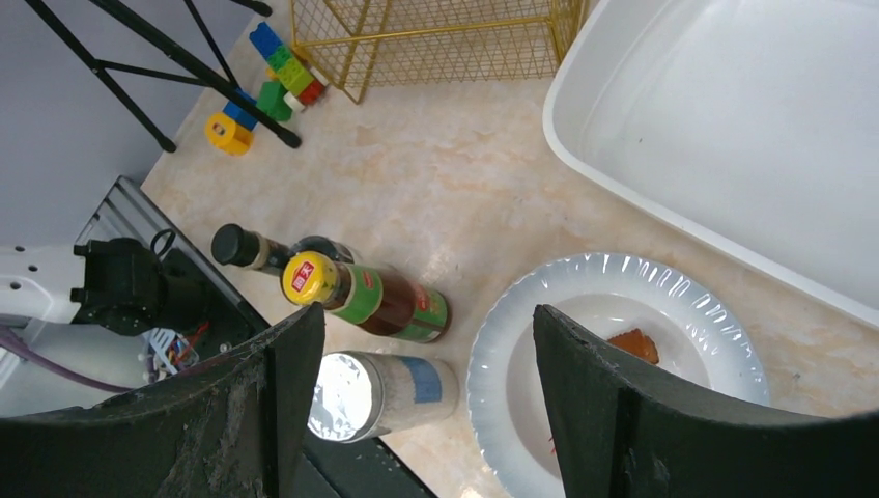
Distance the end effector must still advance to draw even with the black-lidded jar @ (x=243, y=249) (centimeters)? 19.6 centimeters
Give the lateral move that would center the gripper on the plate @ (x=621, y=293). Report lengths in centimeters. 14.5 centimeters to the right
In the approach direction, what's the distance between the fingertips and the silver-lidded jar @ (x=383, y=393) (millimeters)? 37 millimeters
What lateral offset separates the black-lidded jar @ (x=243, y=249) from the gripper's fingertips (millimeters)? 182 millimeters to the left
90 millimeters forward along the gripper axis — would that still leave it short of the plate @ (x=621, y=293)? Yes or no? yes
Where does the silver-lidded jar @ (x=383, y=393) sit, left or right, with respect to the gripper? left
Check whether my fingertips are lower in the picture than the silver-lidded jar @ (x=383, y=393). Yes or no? no
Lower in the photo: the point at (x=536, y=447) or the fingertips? the point at (x=536, y=447)
